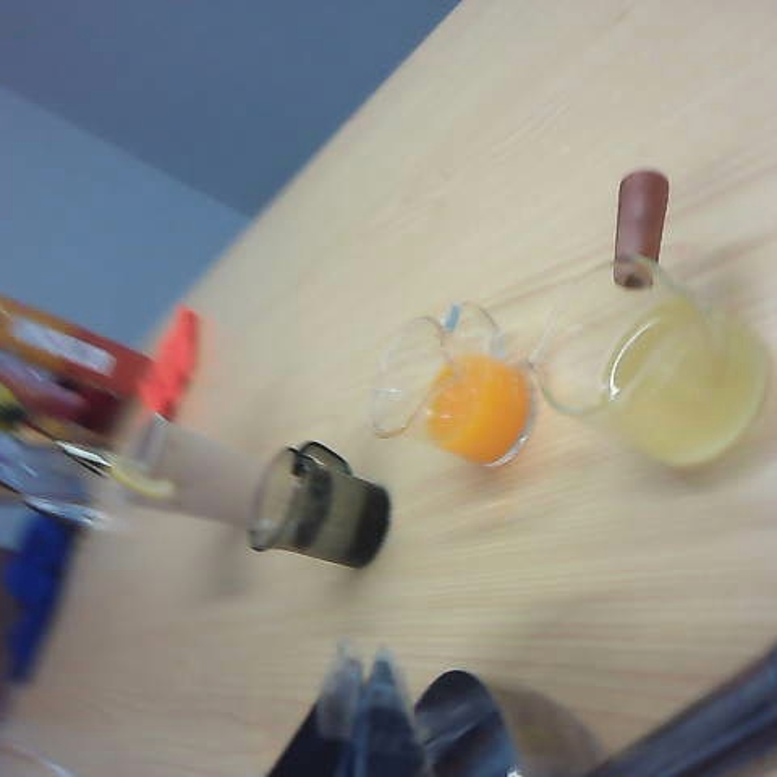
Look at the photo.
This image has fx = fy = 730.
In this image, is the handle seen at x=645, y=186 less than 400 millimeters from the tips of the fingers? Yes.
